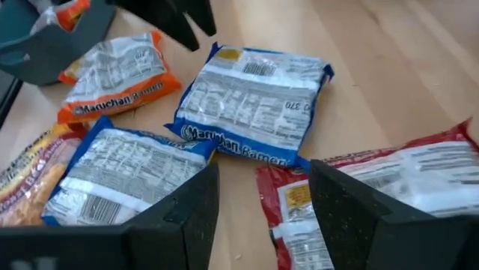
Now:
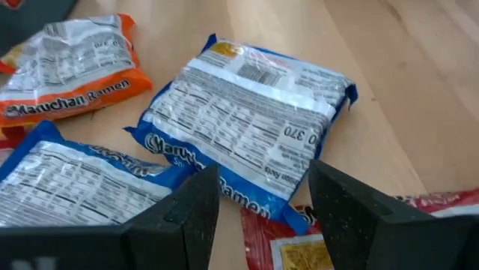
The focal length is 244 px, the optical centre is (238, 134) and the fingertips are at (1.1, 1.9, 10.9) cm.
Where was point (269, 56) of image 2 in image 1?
[264, 54]
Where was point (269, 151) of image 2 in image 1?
[277, 120]
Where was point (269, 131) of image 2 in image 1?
[274, 107]
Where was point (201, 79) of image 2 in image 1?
[216, 79]
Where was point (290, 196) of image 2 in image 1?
[298, 147]
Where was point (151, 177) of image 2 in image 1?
[188, 149]
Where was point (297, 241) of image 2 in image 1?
[305, 183]
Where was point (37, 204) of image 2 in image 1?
[111, 169]
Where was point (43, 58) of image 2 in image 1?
[98, 68]
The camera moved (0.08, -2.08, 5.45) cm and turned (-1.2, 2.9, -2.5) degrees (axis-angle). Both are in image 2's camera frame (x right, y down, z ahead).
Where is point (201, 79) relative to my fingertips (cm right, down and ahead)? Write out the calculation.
Same point in image 1: (216, 79)
Lens distortion: small
Corrected for the turn = (216, 79) rotated by (1.2, -2.9, 2.5) degrees = (206, 72)
Parallax in y = 72 - 79 = -7 px, too small to triangulate
Depth by eye ≈ 17.4 cm
Right of the camera = (x - centre x) × depth / focal length = (201 - 238) × 17.4 / 244 = -2.6 cm
Down from the camera = (y - centre y) × depth / focal length = (79 - 134) × 17.4 / 244 = -3.9 cm
Offset = (right, down, depth) - fingertips = (-2.6, -3.9, 17.4) - (1.1, 1.9, 10.9) = (-3.7, -5.8, 6.5) cm
Between the fingers? no
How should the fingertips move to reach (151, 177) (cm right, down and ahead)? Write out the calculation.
Same point in image 1: (188, 149)
Lens distortion: small
Corrected for the turn = (188, 149) rotated by (1.2, -2.9, 2.5) degrees = (175, 142)
Parallax in y = 142 - 177 = -35 px
Pixels from centre = 142 - 134 = 8 px
Depth = (focal length × move down - pixels from centre × move ahead) / parallax = (244 × (-2.08) - 8 × 5.45) / (-35) = (-507.52 - 43.6) / (-35) = -551.12 / (-35) = 15.7 cm
Right of the camera = (x - centre x) × depth / focal length = (151 - 238) × 15.7 / 244 = -5.6 cm
Down from the camera = (y - centre y) × depth / focal length = (177 - 134) × 15.7 / 244 = 2.8 cm
Offset = (right, down, depth) - fingertips = (-5.6, 2.8, 15.7) - (1.1, 1.9, 10.9) = (-6.7, 0.9, 4.8) cm
Between the fingers? no
